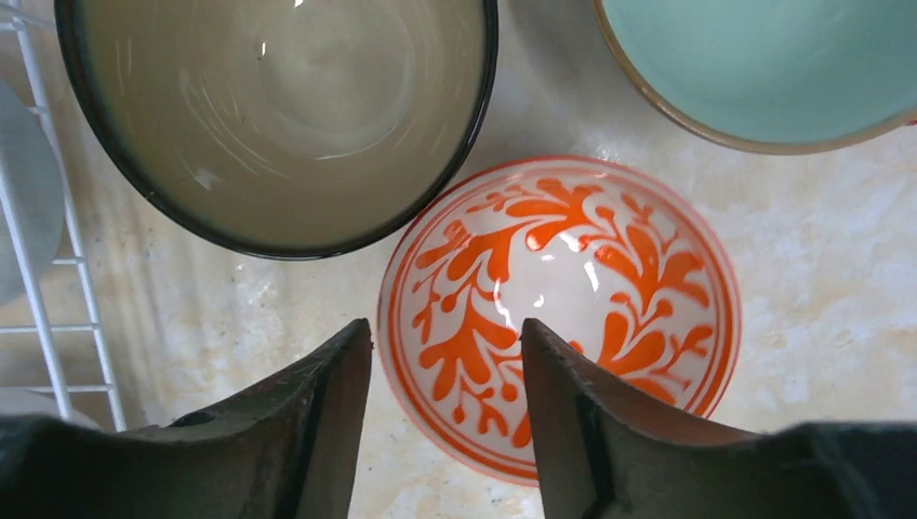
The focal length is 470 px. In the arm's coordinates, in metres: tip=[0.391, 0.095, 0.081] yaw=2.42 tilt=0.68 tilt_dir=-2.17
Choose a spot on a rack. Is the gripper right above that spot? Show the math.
Rack: at (106, 388)
Spot straight below the gripper: (454, 302)
Gap right in the image ~ -0.158 m
Gap up in the image ~ -0.048 m
Image right, in the arm's axes = (cos(yaw), sin(yaw)) = (cos(2.42), sin(2.42)) = (-0.751, 0.661)
Image up, in the arm's axes = (-sin(yaw), cos(yaw)) = (-0.661, -0.751)
Move = gap right * image right + gap up * image up = -0.158 * (-0.751, 0.661) + (-0.048) * (-0.661, -0.751) = (0.150, -0.068) m
Target = tip + move = (0.391, 0.095) + (0.150, -0.068) = (0.541, 0.027) m
Length of the move = sqrt(0.150**2 + (-0.068)**2) = 0.165 m
Lined up (within 0.02 m)? 0.165 >= 0.02, so no
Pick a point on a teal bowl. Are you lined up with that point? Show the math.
Teal bowl: at (781, 76)
Spot straight below the gripper: (454, 302)
Gap right in the image ~ 0.109 m
Gap up in the image ~ 0.081 m
Image right, in the arm's axes = (cos(yaw), sin(yaw)) = (cos(2.42), sin(2.42)) = (-0.751, 0.661)
Image up, in the arm's axes = (-sin(yaw), cos(yaw)) = (-0.661, -0.751)
Move = gap right * image right + gap up * image up = 0.109 * (-0.751, 0.661) + 0.081 * (-0.661, -0.751) = (-0.135, 0.011) m
Target = tip + move = (0.391, 0.095) + (-0.135, 0.011) = (0.256, 0.106) m
Length of the move = sqrt((-0.135)**2 + 0.011**2) = 0.135 m
Lined up (within 0.02 m)? 0.135 >= 0.02, so no
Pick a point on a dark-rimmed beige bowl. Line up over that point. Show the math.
Dark-rimmed beige bowl: at (284, 112)
Spot straight below the gripper: (454, 302)
Gap right in the image ~ -0.071 m
Gap up in the image ~ 0.071 m
Image right, in the arm's axes = (cos(yaw), sin(yaw)) = (cos(2.42), sin(2.42)) = (-0.751, 0.661)
Image up, in the arm's axes = (-sin(yaw), cos(yaw)) = (-0.661, -0.751)
Move = gap right * image right + gap up * image up = -0.071 * (-0.751, 0.661) + 0.071 * (-0.661, -0.751) = (0.006, -0.100) m
Target = tip + move = (0.391, 0.095) + (0.006, -0.100) = (0.397, -0.005) m
Length of the move = sqrt(0.006**2 + (-0.100)**2) = 0.100 m
Lined up already (within 0.02 m)? 0.100 >= 0.02, so no
